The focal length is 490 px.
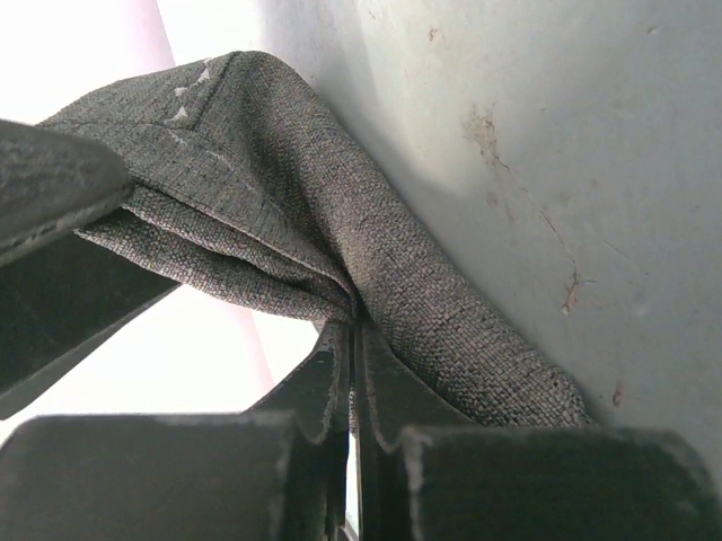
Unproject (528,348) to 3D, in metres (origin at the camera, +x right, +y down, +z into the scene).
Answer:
(0.032, 0.015, 0.094)

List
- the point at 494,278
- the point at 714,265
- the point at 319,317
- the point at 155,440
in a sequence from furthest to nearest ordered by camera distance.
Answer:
1. the point at 319,317
2. the point at 494,278
3. the point at 714,265
4. the point at 155,440

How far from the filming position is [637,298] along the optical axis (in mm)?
72

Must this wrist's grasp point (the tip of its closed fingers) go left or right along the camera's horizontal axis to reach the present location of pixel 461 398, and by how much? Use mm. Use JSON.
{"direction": "right", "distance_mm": 22}

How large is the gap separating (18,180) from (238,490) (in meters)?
0.09

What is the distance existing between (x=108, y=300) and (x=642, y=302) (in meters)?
0.14

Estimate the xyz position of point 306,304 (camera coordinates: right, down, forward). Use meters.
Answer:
(-0.014, 0.009, 0.128)

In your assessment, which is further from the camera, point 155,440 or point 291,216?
point 291,216

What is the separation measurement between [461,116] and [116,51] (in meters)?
0.61

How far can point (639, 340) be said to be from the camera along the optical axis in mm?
74

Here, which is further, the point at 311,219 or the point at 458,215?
the point at 311,219

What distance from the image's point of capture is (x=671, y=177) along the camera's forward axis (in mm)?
61

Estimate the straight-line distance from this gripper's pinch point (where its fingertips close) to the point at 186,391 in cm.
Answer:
55.9

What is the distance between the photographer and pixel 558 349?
91 millimetres

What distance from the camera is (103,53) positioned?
0.57 metres

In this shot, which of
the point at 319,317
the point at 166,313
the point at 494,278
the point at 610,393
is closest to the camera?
the point at 610,393

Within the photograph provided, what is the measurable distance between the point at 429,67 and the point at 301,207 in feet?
0.17

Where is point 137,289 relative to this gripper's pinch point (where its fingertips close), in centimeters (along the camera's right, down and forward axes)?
(-6.7, -1.1, 0.1)

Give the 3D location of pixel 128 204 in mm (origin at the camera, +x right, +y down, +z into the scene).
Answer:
(-53, -15, 109)

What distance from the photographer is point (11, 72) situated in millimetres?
538

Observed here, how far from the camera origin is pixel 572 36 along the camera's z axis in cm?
6.8

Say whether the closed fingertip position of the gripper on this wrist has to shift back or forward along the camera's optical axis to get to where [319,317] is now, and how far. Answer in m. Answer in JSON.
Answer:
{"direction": "back", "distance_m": 0.020}

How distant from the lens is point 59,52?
21.72 inches

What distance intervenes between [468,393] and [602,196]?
0.145ft

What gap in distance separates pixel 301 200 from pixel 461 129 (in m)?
0.05

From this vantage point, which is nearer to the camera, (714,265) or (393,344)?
(714,265)

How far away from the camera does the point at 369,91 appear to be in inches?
5.16
